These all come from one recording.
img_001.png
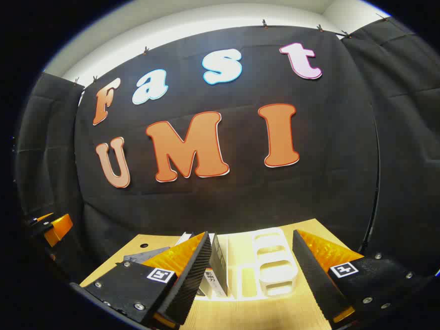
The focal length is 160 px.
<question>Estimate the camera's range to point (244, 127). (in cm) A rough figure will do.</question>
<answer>65</answer>
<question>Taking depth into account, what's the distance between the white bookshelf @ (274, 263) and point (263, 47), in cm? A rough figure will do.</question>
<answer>98</answer>
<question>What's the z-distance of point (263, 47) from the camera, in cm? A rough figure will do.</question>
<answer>55</answer>
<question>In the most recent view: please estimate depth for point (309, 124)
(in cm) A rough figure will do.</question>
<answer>61</answer>
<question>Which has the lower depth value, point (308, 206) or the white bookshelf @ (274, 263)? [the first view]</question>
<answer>white bookshelf @ (274, 263)</answer>
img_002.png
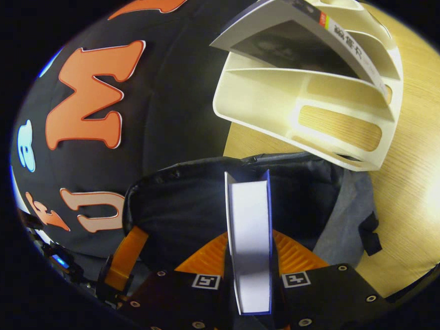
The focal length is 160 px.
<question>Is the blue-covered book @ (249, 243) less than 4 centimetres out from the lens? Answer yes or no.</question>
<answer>no</answer>
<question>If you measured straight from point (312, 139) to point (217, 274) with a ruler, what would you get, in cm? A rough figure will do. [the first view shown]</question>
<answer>70</answer>
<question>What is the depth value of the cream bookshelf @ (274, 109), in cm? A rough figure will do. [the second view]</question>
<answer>30</answer>
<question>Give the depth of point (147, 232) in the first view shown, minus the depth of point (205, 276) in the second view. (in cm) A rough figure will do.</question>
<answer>80</answer>
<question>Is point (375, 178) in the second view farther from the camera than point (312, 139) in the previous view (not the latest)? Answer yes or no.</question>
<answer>no</answer>
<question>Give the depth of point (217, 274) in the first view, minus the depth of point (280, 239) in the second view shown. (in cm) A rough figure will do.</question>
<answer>21</answer>
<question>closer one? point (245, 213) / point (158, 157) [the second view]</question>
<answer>point (245, 213)</answer>
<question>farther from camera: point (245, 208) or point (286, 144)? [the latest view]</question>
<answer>point (286, 144)</answer>
